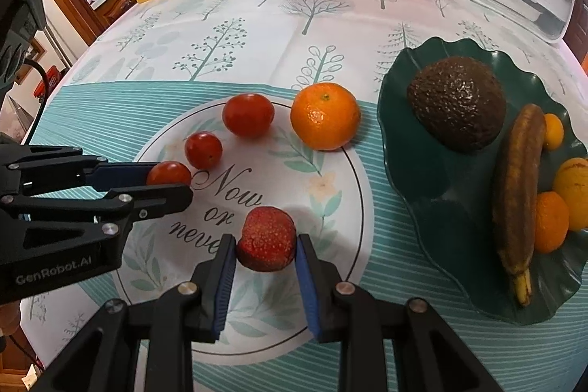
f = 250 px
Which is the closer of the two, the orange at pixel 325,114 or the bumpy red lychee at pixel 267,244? Going with the bumpy red lychee.
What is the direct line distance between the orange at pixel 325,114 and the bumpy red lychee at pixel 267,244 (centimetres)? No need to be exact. Somewhere around 8 centimetres.
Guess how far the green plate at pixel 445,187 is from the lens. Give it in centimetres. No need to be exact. Roughly 12 centimetres from the viewpoint.
